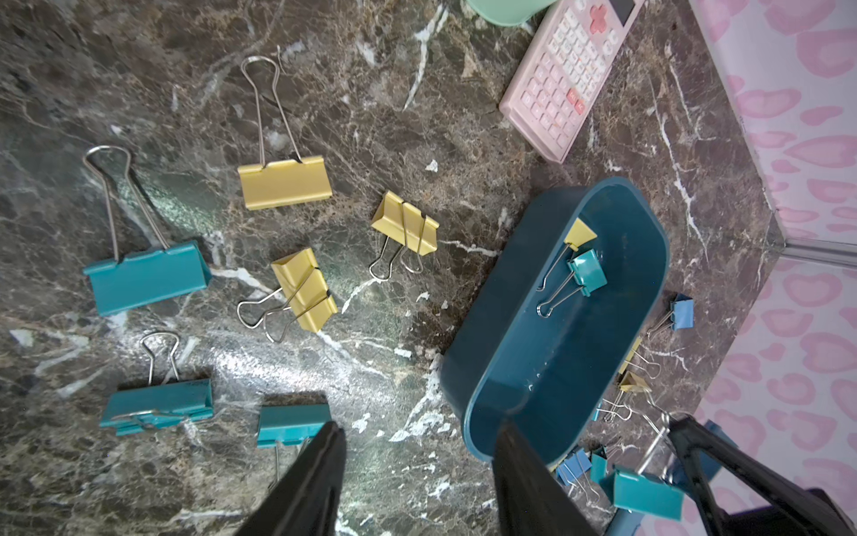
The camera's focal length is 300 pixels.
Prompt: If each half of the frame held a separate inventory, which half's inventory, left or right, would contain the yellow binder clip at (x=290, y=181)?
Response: Left

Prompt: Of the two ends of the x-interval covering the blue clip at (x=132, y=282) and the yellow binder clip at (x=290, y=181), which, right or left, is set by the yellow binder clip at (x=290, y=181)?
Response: Right

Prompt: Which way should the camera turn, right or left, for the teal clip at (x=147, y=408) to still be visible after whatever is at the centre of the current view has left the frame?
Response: Left

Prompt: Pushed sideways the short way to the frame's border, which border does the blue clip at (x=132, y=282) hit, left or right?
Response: Left

